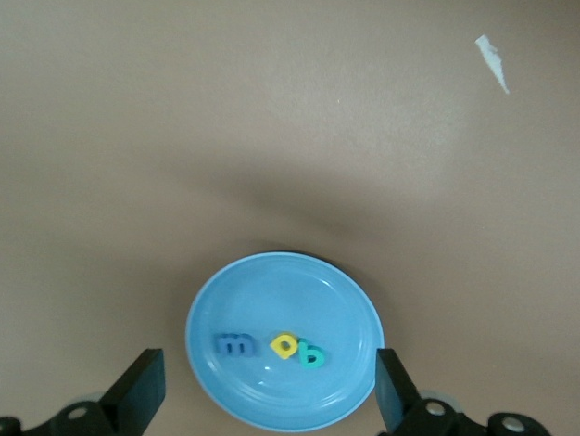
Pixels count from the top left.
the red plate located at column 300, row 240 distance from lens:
Not in frame
est. distance point column 570, row 360 to point column 434, row 20:
0.35 meters
true distance point column 424, row 164 to point column 405, row 233:
0.07 meters
